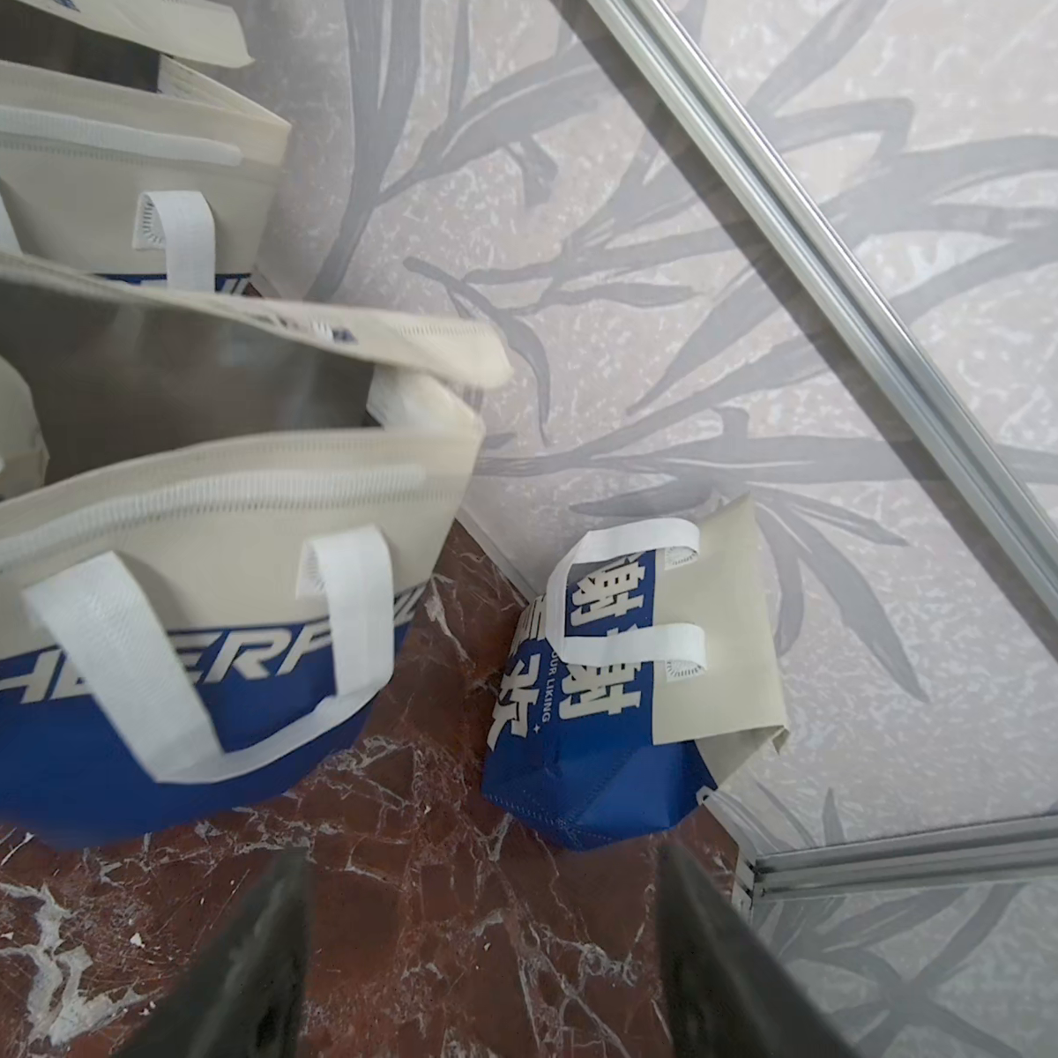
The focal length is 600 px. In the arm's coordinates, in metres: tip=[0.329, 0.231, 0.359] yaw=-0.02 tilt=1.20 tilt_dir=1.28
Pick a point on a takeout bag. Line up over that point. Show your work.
Takeout bag: pixel (222, 540)
Going straight down, the gripper lands at: (124, 975)
Offset right in the image ≈ -0.046 m, after correcting for the viewing angle (in raw pixels, the point is right of the landing spot)
Offset up in the image ≈ 0.086 m
Image right, in the arm's axes = (cos(yaw), sin(yaw)) = (cos(-0.02), sin(-0.02)) = (1.000, -0.020)
Image up, in the arm's axes = (-sin(yaw), cos(yaw)) = (0.020, 1.000)
Move = offset right × image right + offset up × image up = -0.046 × (1.000, -0.020) + 0.086 × (0.020, 1.000) = (-0.044, 0.087) m
Target = tip + move = (0.329, 0.231) + (-0.044, 0.087) = (0.285, 0.318) m
Distance to move = √((-0.044)² + 0.087²) = 0.097 m
Lined up before the move (within 0.02 m)? 0.097 ≥ 0.02, so no
